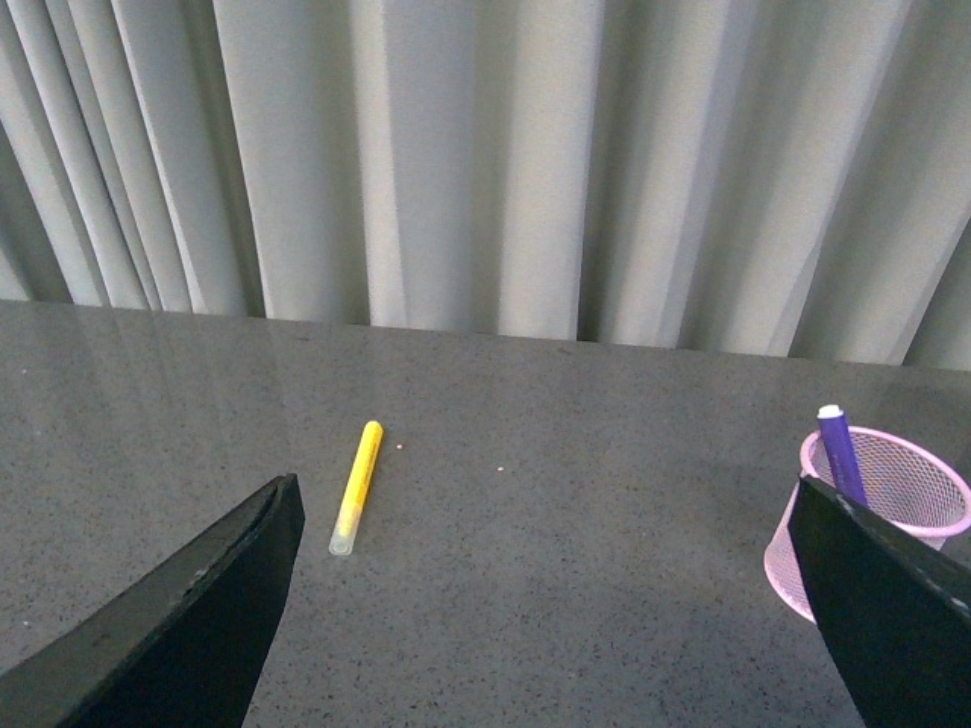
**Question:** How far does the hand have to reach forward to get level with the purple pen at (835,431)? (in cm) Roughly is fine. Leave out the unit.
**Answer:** 22

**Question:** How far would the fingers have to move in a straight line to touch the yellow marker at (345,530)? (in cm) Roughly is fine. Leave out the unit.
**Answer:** 34

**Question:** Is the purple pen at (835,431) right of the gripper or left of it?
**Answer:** right

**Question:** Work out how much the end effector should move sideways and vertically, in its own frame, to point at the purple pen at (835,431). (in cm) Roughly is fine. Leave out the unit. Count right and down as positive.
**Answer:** 20, 14

